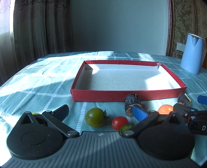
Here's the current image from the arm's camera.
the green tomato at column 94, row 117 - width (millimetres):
35
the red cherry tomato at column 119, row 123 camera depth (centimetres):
14.4
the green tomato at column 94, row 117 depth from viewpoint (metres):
0.146
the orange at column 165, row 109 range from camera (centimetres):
14.9
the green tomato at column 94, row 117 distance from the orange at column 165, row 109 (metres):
0.131
